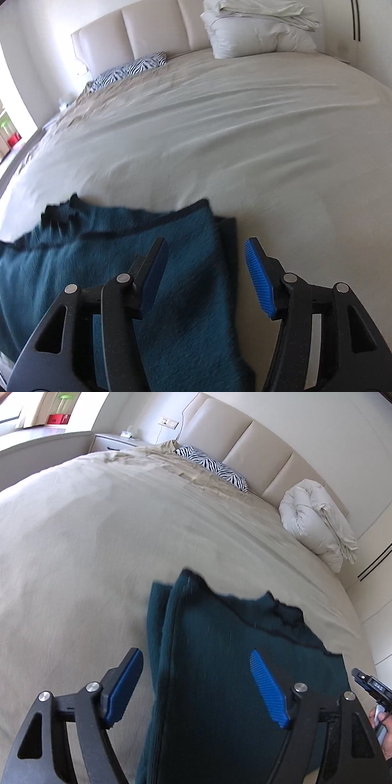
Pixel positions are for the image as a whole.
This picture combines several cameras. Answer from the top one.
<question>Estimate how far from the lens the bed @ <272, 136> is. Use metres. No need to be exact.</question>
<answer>Approx. 0.30m.</answer>
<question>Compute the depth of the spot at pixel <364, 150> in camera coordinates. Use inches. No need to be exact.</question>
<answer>Approx. 9in.</answer>
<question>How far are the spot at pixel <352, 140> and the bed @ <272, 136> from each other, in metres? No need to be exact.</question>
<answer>Approx. 0.17m.</answer>
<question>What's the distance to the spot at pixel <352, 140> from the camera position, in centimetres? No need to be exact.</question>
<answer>Approx. 25cm.</answer>
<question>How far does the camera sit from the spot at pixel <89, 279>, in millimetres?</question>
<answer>Approx. 181mm.</answer>
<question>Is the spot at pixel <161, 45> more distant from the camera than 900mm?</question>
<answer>Yes.</answer>
